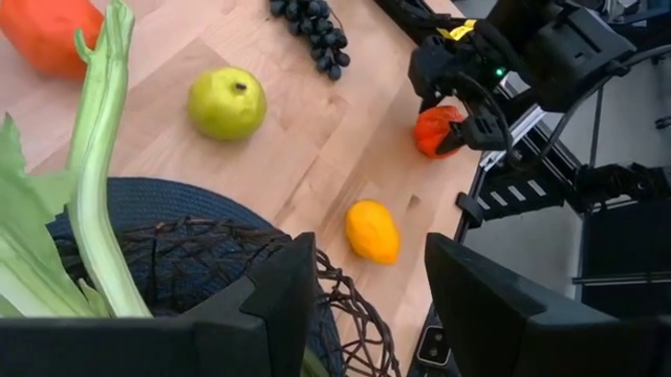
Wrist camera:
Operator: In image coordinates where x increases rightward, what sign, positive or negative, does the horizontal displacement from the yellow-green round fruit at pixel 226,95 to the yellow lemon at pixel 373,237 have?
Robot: positive
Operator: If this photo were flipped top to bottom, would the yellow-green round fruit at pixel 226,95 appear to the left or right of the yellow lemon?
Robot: left
